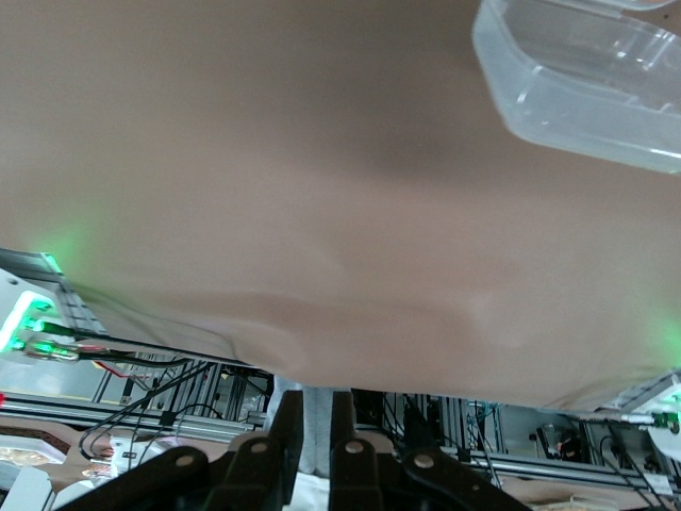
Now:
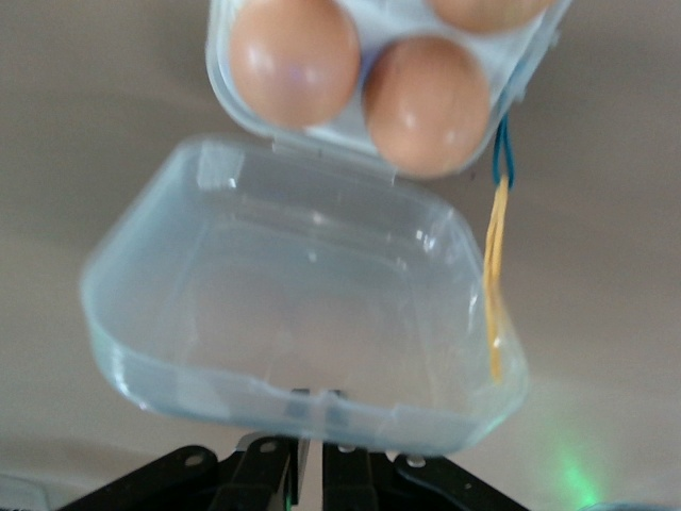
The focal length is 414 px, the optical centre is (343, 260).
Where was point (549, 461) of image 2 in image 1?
[666, 313]
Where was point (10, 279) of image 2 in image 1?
[257, 144]
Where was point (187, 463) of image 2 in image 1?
on the gripper
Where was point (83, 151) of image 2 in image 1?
[345, 21]
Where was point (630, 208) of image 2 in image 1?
out of view
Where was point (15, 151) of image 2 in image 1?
[294, 27]
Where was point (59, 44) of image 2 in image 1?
out of view
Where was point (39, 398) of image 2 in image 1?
[246, 256]
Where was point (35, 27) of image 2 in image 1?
out of view
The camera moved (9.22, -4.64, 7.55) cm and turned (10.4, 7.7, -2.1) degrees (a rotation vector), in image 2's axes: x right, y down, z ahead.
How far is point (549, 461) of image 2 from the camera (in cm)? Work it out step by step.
Match in image 1: (666, 313)
Lens distortion: small
With the camera's turn undone = (666, 313) rotated by (-10.4, -7.7, 2.1) degrees = (592, 394)
Parallax in y = 394 - 461 = -67 px
Pixels from centre = 394 - 260 = 134 px
Depth = (focal length * move down - pixels from centre * move ahead) / parallax = (414 * (-4.64) - 134 * 7.55) / (-67) = (-1920.96 - 1011.7) / (-67) = -2932.66 / (-67) = 43.8 cm
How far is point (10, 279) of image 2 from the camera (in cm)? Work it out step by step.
Match in image 1: (257, 144)
Lens distortion: small
With the camera's turn undone = (257, 144) rotated by (-10.4, -7.7, 2.1) degrees = (204, 215)
Parallax in x = 204 - 10 = 194 px
Pixels from centre = 204 - 343 = -139 px
Depth = (focal length * move right - pixels from centre * move ahead) / parallax = (414 * 9.22 - (-139) * 7.55) / 194 = (3817.08 - (-1049.45)) / 194 = 4866.53 / 194 = 25.1 cm
